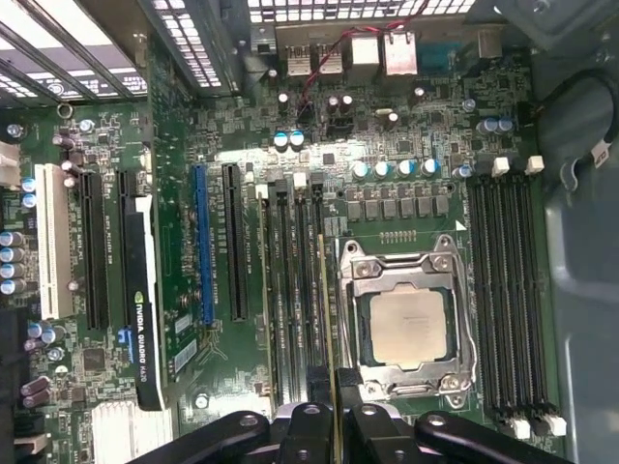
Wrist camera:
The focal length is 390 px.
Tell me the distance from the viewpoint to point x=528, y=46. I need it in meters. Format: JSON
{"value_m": 0.231}
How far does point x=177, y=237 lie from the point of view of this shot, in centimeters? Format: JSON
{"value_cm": 17.6}
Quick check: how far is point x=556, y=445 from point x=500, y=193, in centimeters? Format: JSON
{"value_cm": 15.4}
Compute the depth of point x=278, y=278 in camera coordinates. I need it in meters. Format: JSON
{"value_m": 0.223}
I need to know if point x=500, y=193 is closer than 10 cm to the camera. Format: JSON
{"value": false}
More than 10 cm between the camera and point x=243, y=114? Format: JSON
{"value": true}
